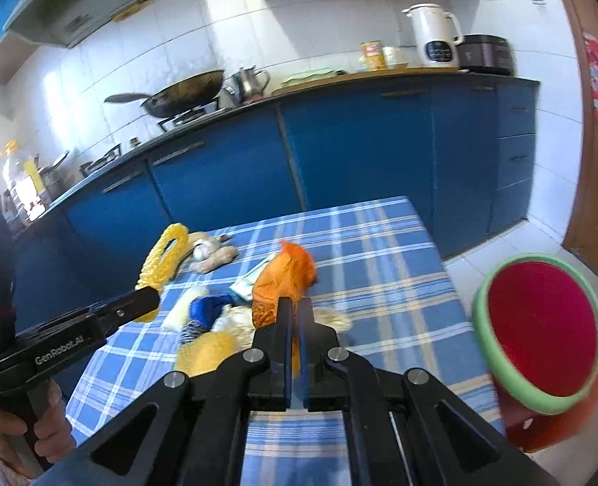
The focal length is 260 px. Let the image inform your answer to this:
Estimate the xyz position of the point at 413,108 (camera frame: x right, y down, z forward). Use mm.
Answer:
(351, -404, 641)

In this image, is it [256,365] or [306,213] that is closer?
[256,365]

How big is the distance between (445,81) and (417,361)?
82.6cm

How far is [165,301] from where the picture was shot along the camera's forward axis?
393 mm

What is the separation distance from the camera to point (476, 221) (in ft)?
3.054

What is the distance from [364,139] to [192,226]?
0.559 metres

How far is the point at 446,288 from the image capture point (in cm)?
27.3

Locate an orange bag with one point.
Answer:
(281, 283)

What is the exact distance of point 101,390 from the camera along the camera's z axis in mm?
240

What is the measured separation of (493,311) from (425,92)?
0.684m

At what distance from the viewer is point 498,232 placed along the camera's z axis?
3.308 ft

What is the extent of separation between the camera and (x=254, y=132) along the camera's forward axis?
0.610m

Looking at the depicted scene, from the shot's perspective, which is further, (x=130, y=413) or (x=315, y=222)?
(x=315, y=222)

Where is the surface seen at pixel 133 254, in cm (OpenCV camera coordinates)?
(-53.7, 4.1, 70.3)

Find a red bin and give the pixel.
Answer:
[542,330]

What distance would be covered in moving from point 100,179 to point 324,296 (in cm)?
70.3

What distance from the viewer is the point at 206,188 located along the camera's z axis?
2.164 feet

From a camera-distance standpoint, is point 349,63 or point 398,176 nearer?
point 398,176

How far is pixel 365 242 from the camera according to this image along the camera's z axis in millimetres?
390
